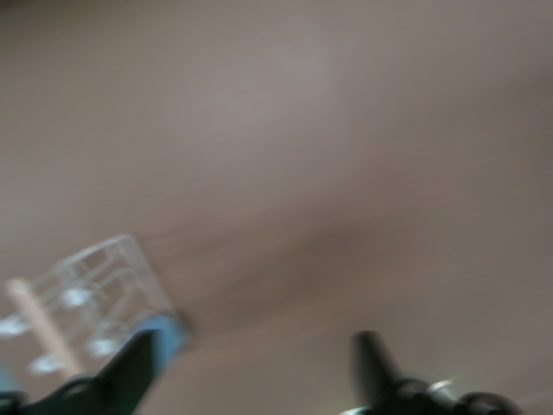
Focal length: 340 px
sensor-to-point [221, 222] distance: 0.58 m
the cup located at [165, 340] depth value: 0.56 m
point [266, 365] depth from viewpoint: 0.64 m
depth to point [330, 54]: 0.52 m
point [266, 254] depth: 0.59 m
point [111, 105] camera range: 0.54 m
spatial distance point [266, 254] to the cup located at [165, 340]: 0.22 m
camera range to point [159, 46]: 0.52 m
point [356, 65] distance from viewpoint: 0.52 m
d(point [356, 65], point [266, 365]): 0.56 m
